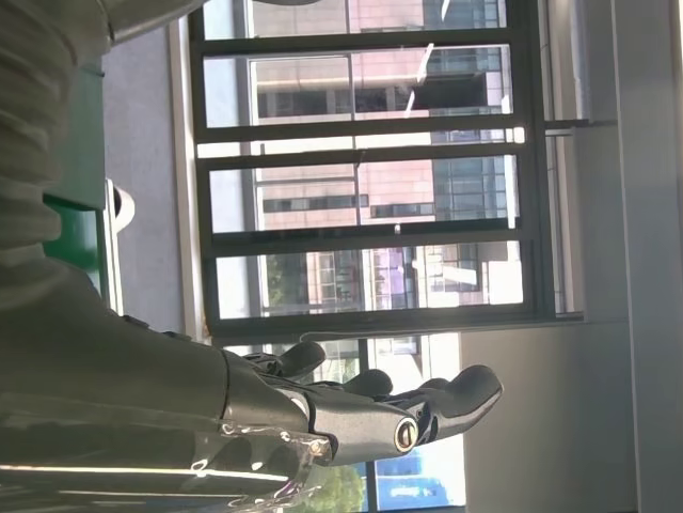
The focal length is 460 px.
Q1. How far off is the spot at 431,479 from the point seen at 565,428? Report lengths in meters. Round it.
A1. 0.6 m

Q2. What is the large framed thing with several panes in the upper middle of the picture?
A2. A window

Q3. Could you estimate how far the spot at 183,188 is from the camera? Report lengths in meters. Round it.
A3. Its depth is about 2.0 m.

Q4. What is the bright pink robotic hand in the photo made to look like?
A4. The robotic hand is dark grey or black, not pink.

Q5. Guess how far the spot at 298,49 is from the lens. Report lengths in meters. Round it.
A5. I'd estimate 2.2 m.

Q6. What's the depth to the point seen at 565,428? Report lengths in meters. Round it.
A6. It's 1.9 m away.

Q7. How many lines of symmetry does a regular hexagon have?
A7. A regular hexagon has six lines of symmetry.

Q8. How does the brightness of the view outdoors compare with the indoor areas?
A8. The outdoor view is bright and partly washed out, while the indoor areas are much dimmer.

